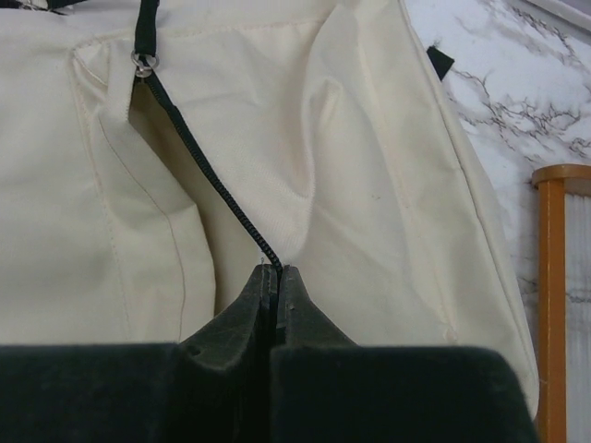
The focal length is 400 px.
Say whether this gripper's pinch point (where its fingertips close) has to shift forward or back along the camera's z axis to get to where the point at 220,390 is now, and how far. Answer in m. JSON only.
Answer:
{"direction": "back", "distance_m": 0.102}

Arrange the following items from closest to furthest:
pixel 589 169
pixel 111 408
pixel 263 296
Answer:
1. pixel 111 408
2. pixel 263 296
3. pixel 589 169

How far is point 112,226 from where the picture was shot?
0.230 m

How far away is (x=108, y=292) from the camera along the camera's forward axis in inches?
8.88

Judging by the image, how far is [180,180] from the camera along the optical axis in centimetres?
24.1

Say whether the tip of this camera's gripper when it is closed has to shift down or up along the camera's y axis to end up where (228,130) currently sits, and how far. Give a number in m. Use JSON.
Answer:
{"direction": "up", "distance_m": 0.072}

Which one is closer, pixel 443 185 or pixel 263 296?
pixel 263 296

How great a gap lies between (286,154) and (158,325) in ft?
0.397

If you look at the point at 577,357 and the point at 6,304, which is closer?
the point at 6,304

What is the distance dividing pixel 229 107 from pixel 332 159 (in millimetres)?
69

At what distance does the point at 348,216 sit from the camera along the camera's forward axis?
9.53 inches

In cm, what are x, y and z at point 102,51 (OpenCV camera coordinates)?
(-11.5, -10.1, 23.6)

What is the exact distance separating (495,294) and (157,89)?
8.88 inches

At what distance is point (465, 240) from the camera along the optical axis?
0.244 m

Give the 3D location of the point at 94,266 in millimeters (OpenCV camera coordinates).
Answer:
(-114, 25, 226)

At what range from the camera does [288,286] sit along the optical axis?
0.388 ft

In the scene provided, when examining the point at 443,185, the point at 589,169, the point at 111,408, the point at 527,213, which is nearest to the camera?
the point at 111,408

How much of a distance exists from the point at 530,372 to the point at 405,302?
0.082 m

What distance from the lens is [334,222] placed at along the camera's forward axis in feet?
0.788

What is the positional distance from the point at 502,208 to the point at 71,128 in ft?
1.055

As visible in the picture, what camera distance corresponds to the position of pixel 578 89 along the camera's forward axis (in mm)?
365

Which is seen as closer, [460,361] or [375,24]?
[460,361]

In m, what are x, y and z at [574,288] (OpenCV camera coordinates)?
(0.231, 0.055, 0.328)

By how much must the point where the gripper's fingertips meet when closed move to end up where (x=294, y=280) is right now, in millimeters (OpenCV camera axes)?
(5, -2, -25)

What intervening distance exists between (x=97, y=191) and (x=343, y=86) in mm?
164

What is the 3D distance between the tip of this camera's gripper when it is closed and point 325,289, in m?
0.086

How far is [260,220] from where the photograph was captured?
0.708 feet
